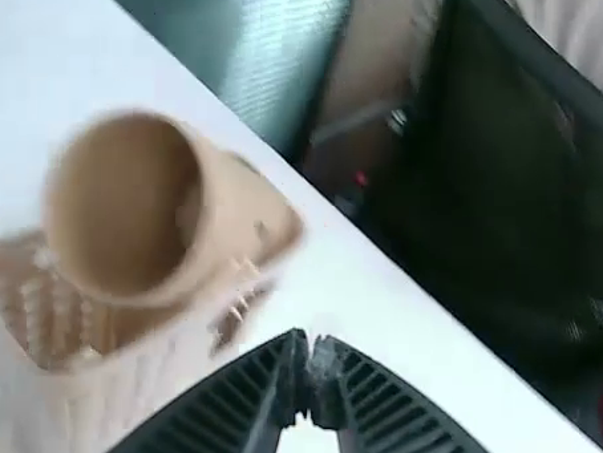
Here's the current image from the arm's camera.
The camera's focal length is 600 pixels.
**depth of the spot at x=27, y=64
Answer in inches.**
21.3 inches

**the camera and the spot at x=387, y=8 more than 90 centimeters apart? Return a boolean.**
true

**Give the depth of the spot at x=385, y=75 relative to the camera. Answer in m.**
1.328 meters

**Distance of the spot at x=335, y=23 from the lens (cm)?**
120.0 centimeters

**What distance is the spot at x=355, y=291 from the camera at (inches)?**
19.3 inches

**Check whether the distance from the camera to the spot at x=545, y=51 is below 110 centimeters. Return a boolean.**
true

